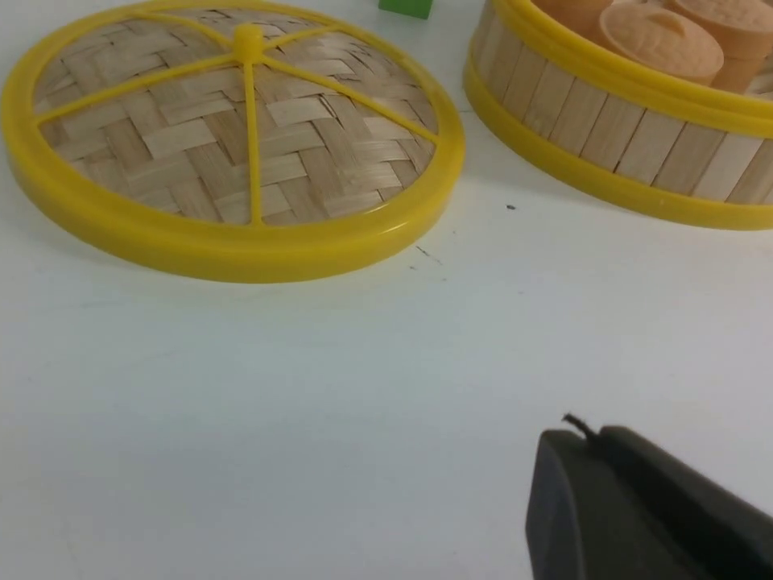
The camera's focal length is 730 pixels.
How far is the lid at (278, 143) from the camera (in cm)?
33.0
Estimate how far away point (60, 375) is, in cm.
24.5
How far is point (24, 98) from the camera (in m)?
0.32
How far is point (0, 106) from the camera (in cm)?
32.0
